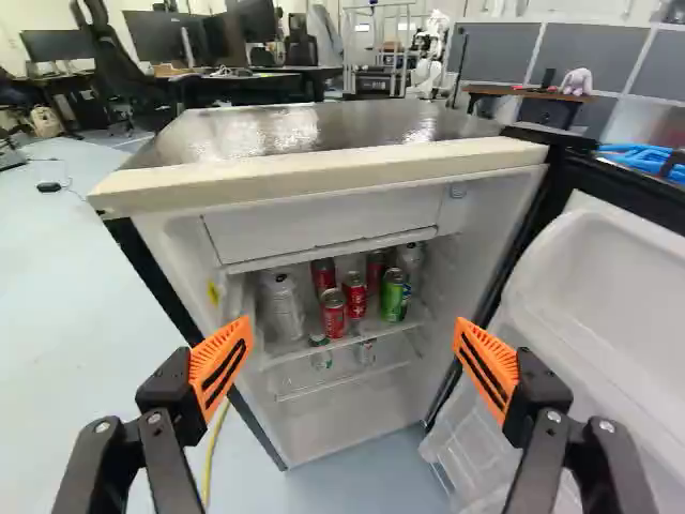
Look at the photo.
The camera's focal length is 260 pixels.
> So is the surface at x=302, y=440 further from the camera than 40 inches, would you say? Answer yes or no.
no
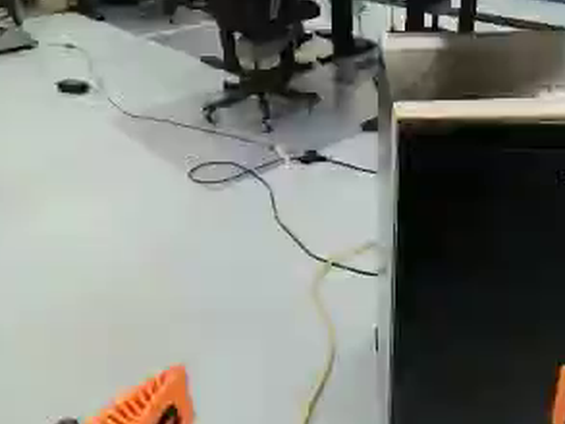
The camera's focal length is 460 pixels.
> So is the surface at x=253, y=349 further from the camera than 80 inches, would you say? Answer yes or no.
no
